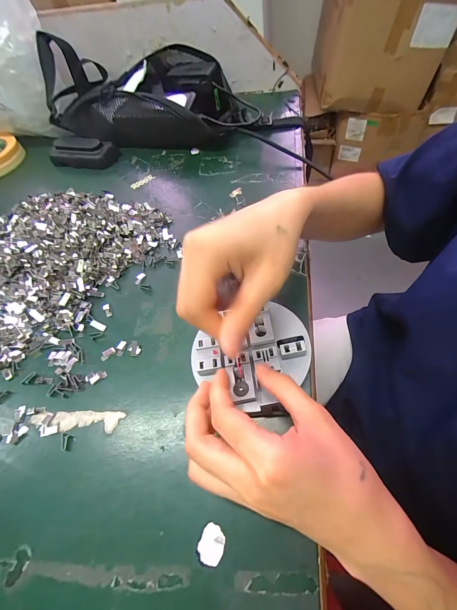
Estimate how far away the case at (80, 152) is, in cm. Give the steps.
Edges: (50, 149), (119, 157)
Physical span ≈ 10.8 cm
Span in the image = √((119 − 50)² + (157 − 149)²) = 69 px
Focal length ≈ 290 px
Depth = focal length × physical span / span in the image = 290 × 10.8 / 69 = 45.4 cm
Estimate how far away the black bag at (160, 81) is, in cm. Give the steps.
Edges: (45, 88), (239, 107)
Physical span ≈ 31.5 cm
Span in the image = √((239 − 45)² + (107 − 88)²) = 195 px
Depth = focal length × physical span / span in the image = 290 × 31.5 / 195 = 46.8 cm
